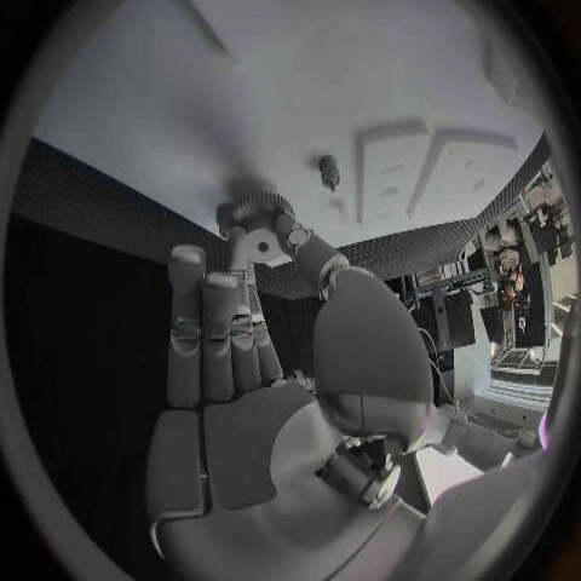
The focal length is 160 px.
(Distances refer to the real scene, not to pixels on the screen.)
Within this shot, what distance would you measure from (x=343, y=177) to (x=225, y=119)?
0.096 m

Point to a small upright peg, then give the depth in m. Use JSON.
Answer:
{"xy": [329, 171], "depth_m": 0.100}

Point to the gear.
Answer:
(256, 210)

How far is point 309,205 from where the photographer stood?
0.505 feet

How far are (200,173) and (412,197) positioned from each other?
0.664 ft

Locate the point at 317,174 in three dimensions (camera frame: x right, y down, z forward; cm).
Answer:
(2.6, -7.4, 11.8)

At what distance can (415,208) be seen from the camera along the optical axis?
0.500 ft

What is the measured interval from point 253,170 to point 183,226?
4.08 inches

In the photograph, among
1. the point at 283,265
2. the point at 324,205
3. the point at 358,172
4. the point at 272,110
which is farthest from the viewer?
the point at 283,265

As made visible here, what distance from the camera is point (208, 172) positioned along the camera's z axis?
0.331ft

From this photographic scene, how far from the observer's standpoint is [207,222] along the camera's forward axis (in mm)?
154

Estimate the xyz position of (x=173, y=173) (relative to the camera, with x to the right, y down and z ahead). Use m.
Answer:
(-0.083, -0.069, 0.092)

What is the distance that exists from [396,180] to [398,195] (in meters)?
0.025

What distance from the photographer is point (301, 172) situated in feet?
0.376

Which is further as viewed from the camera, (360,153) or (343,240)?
(343,240)

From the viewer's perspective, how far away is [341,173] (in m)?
0.117

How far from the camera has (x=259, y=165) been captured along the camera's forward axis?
0.105 m

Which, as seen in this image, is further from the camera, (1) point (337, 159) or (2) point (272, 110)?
(1) point (337, 159)

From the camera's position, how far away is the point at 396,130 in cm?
7.3
